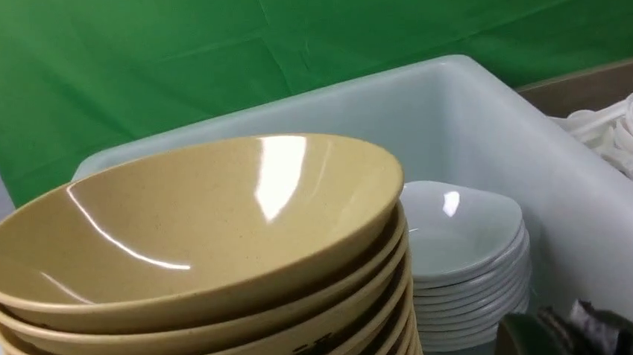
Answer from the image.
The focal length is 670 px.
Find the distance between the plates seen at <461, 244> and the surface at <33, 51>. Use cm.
44.2 cm
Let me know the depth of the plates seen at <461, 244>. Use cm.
51.4 cm
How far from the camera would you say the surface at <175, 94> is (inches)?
27.0 in
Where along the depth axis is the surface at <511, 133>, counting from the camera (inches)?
20.7 in
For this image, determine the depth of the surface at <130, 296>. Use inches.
15.2 in
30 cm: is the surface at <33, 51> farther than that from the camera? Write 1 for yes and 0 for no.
1
